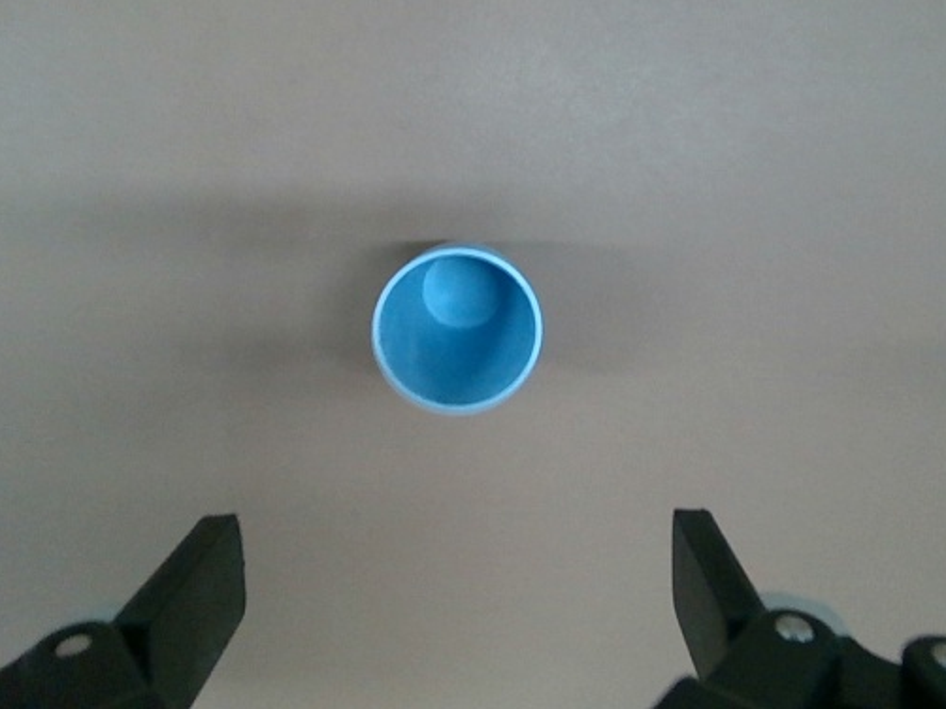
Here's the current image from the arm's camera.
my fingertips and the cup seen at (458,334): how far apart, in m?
The cup seen at (458,334) is 0.258m away.
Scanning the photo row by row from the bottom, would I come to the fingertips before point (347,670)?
No.
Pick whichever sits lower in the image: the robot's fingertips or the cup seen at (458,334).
In the image, the robot's fingertips appear lower than the cup seen at (458,334).
